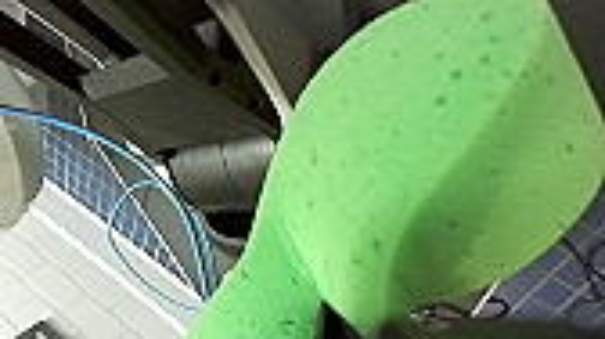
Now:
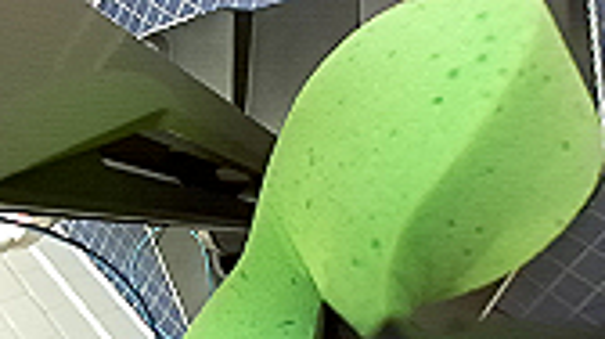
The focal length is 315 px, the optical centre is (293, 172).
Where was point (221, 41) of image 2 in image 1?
out of view
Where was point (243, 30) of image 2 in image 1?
out of view
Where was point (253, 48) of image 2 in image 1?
out of view
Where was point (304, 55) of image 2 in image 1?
out of view
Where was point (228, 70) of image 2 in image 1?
out of view
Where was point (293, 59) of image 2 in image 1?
out of view
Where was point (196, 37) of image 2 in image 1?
out of view
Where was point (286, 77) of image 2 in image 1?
out of view
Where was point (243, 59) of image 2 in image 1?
out of view
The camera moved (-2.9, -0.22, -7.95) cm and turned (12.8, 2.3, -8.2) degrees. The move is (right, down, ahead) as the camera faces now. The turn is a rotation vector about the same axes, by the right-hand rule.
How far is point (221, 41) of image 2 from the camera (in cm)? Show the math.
Same point in image 1: out of view, so can't triangulate
Estimated depth ≈ 48.8 cm
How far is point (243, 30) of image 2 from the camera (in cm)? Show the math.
Same point in image 1: out of view, so can't triangulate
Estimated depth ≈ 49.8 cm
